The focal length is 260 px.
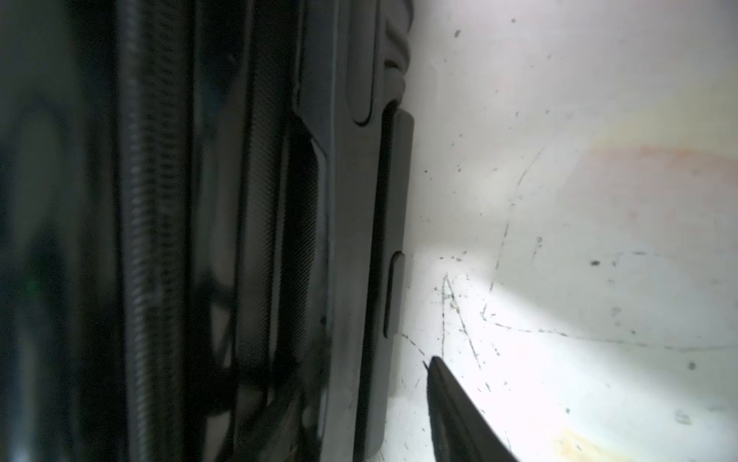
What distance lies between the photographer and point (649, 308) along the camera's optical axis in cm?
8.8

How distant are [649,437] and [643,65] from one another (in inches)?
4.65

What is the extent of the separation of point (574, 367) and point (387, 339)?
0.249ft

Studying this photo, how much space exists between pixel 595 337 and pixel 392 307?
0.08 metres

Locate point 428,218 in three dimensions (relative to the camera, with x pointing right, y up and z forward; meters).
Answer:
(0.034, 0.005, 0.138)

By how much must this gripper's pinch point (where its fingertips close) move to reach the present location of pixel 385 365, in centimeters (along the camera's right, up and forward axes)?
(1.0, -1.4, 3.5)

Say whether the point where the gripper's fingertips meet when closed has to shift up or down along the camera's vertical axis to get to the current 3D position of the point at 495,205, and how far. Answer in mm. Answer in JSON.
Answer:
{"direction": "up", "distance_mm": 60}

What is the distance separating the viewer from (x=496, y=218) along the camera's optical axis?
0.12 metres

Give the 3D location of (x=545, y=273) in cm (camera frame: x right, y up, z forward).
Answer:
(7.4, -1.7, 10.6)

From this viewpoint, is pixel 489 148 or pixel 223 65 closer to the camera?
pixel 223 65

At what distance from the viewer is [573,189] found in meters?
0.10

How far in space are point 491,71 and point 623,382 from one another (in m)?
0.12

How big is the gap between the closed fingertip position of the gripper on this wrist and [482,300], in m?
0.06

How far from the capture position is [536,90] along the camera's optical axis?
0.10 metres

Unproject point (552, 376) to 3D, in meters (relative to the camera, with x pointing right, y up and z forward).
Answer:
(0.077, -0.057, 0.106)

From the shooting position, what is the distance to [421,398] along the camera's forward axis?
0.474 ft

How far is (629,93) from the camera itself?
3.49 inches

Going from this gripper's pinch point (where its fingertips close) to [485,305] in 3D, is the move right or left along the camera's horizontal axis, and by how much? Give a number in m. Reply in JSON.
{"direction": "right", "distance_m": 0.056}

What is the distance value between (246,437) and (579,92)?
0.15 meters

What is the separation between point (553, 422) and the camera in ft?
0.35

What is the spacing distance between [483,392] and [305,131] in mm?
132

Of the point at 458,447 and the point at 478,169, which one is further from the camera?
the point at 478,169

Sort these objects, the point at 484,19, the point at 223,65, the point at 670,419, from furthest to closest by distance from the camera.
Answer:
the point at 484,19, the point at 670,419, the point at 223,65

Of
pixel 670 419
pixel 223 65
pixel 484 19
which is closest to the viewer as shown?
pixel 223 65

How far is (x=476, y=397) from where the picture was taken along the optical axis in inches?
4.93

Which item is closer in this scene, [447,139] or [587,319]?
[587,319]

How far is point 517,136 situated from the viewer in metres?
0.11
